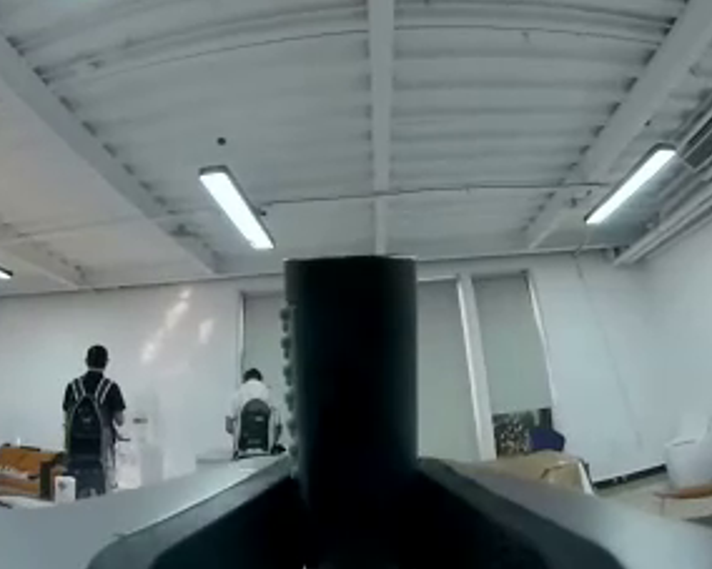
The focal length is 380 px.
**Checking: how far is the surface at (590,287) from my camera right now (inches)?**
163.3 in

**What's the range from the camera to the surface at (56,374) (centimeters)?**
425.2 cm

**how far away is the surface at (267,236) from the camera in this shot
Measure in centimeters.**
312.1 cm

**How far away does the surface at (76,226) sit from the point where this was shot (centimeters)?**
332.8 cm

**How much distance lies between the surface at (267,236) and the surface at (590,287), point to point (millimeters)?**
3739 mm

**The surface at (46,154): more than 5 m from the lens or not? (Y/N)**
N

